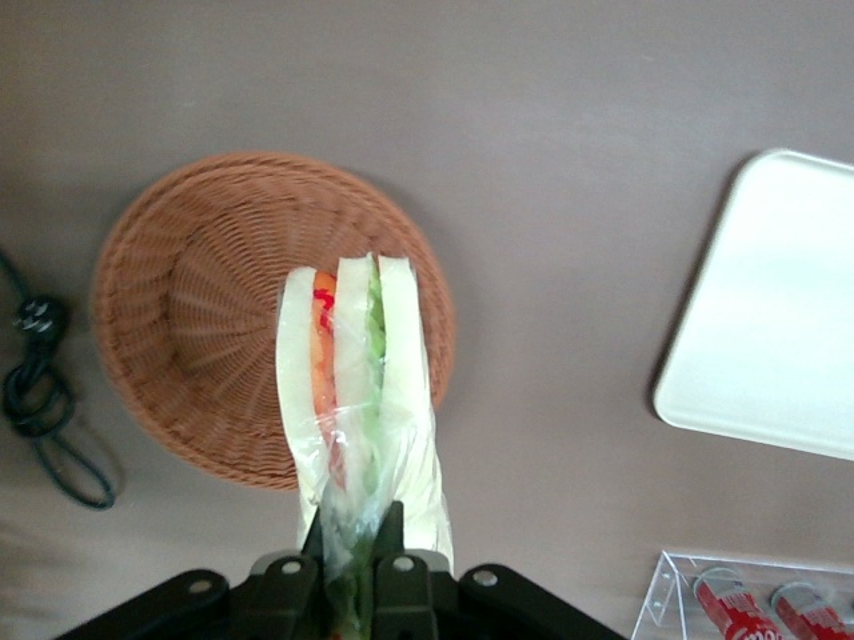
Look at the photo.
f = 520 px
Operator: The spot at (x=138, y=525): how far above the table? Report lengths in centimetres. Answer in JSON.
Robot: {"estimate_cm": 0.0}
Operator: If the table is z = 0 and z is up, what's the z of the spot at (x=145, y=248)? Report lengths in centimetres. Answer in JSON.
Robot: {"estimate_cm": 3.8}
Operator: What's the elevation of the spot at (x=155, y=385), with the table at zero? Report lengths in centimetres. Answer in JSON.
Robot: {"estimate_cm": 3.4}
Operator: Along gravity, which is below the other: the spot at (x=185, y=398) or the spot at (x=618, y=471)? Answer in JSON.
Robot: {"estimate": "spot at (x=618, y=471)"}
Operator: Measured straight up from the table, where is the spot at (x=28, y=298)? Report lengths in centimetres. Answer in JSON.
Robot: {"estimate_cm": 1.7}
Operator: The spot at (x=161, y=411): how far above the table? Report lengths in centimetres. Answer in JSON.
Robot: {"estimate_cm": 4.2}
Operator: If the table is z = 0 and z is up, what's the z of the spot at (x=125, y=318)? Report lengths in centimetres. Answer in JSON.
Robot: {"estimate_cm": 4.0}
